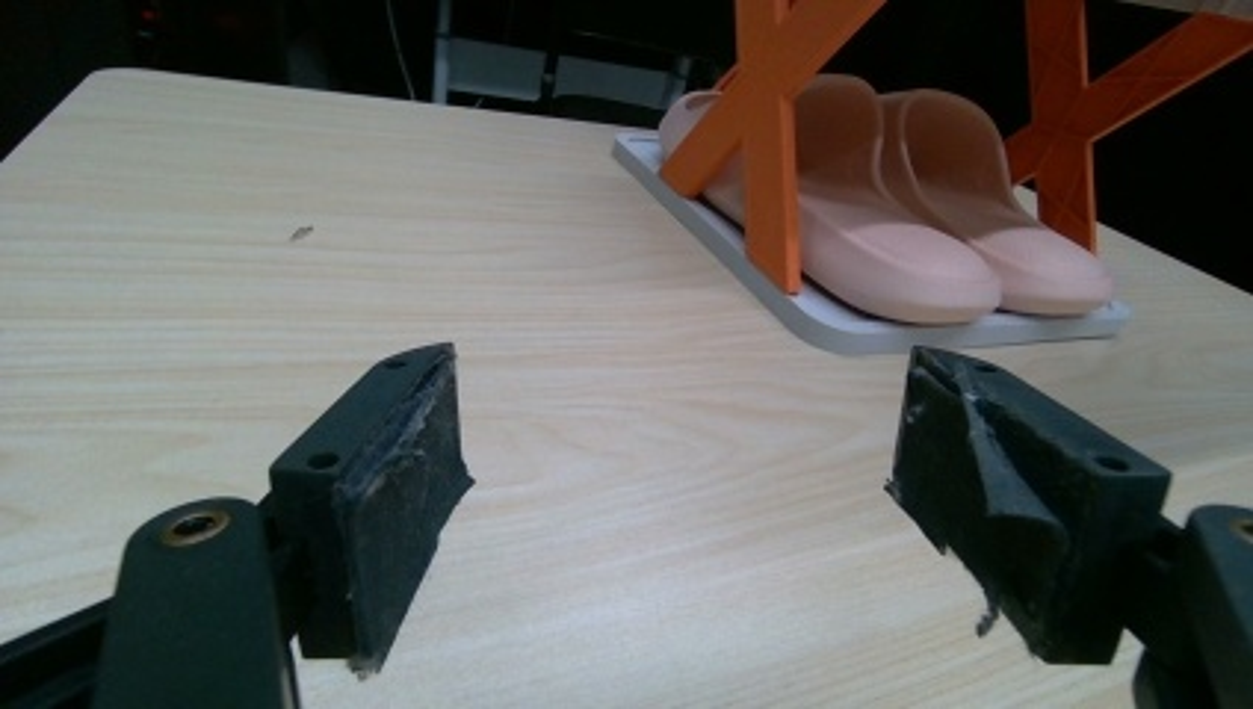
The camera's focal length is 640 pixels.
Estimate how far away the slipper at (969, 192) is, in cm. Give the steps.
True size ≈ 14.9 cm
Edges: (893, 94), (1063, 314)
Apparent size = √((1063 − 893)² + (314 − 94)²) = 278 px
Distance from the camera = focal length × true size / apparent size = 640 × 14.9 / 278 = 34.3 cm
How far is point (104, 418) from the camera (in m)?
0.17
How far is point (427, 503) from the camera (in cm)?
8.4
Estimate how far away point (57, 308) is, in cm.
19.9
